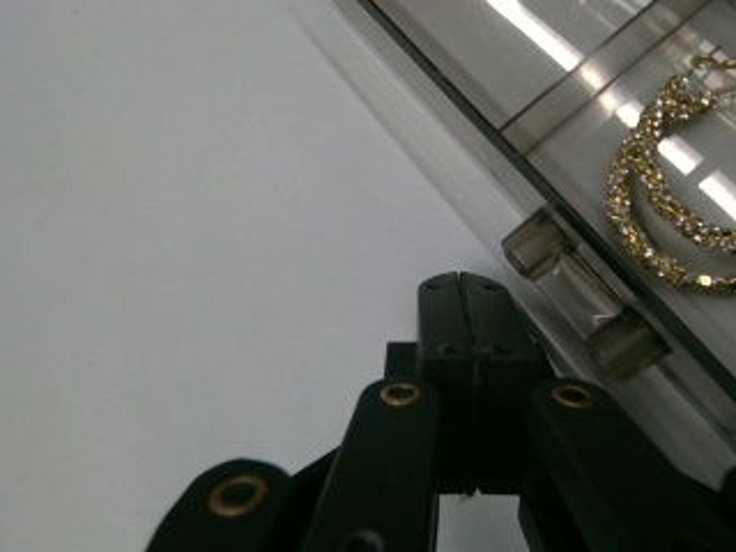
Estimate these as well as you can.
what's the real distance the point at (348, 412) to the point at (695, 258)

83 mm

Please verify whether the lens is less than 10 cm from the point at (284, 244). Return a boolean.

false

